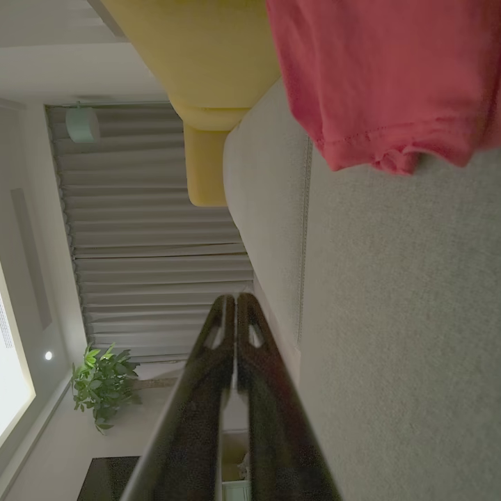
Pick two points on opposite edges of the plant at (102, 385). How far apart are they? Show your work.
Physical span ≈ 69.4 cm
Endpoints: (75, 408), (131, 361)
Apparent span = √((131 − 75)² + (408 − 361)²) = 73 px
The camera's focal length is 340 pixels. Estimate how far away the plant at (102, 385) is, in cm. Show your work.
Depth = focal length × physical span ÷ apparent span = 340 × 69.4 ÷ 73 = 323.2 cm
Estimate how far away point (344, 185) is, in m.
0.263
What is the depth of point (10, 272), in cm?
314.1
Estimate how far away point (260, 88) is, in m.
0.947
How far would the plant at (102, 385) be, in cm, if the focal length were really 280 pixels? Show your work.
Depth = focal length × physical span ÷ apparent span = 280 × 69.4 ÷ 73 = 266.2 cm
